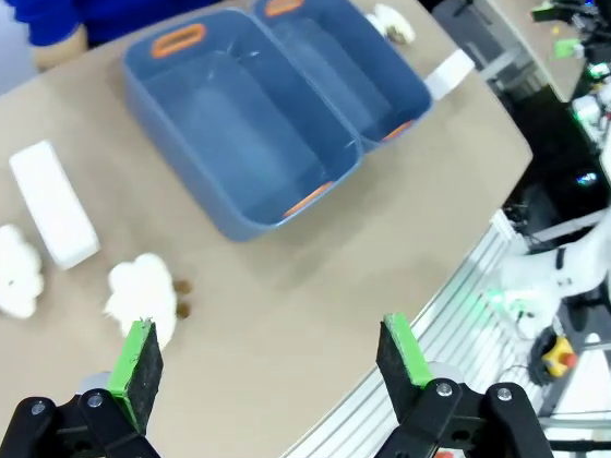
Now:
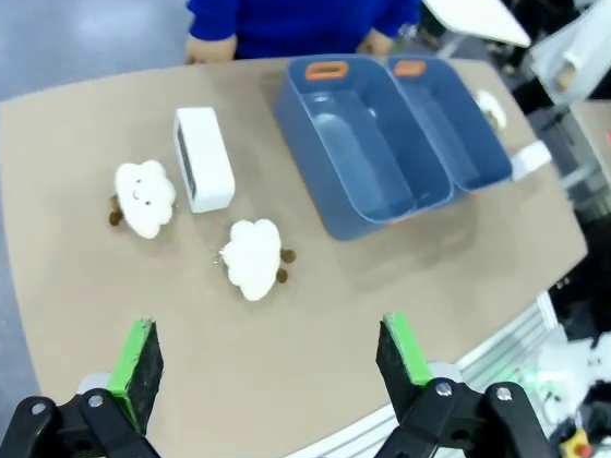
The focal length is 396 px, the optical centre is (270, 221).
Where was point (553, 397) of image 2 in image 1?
[526, 314]
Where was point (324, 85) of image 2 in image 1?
[181, 56]
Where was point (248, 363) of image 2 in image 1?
[177, 413]
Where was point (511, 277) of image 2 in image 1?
[453, 213]
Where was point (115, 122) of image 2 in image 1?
out of view
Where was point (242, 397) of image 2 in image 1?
[183, 448]
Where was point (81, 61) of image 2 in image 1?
out of view
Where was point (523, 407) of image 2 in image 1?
on the gripper
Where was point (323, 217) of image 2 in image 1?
[214, 221]
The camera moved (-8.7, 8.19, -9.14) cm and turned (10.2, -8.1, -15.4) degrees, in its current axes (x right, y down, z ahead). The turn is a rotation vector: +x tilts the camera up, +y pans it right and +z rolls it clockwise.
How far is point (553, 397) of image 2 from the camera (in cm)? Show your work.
In image 1: (526, 314)
Lens distortion: too large to triangulate
Depth ≈ 71.3 cm
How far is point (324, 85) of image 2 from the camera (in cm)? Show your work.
In image 1: (181, 56)
Lens distortion: too large to triangulate
Depth ≈ 65.3 cm
